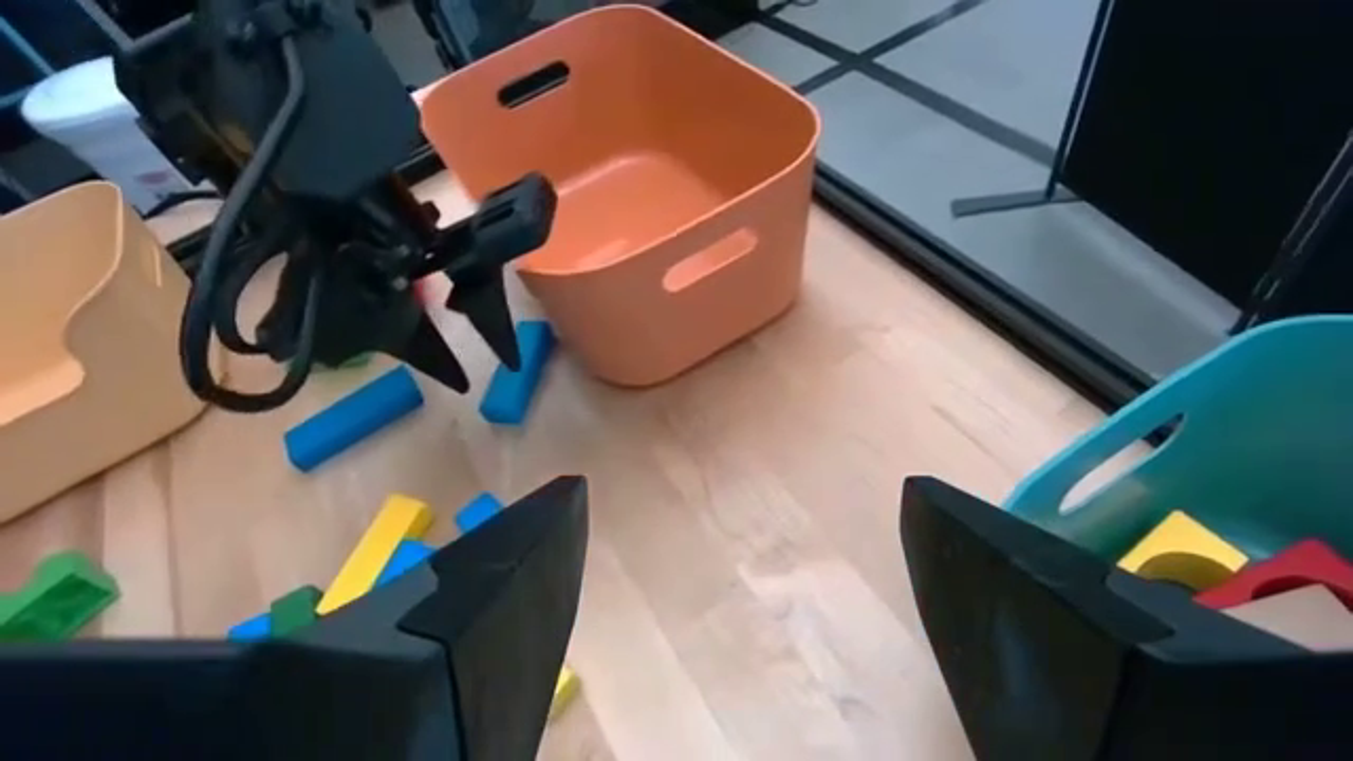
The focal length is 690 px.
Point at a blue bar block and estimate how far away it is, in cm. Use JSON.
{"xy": [387, 398], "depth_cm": 45.1}
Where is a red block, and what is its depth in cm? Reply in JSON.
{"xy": [1307, 563], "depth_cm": 26.3}
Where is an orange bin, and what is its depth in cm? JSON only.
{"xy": [669, 138], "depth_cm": 55.1}
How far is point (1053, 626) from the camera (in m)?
0.069
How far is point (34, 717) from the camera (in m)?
0.036
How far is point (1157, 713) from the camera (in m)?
0.056
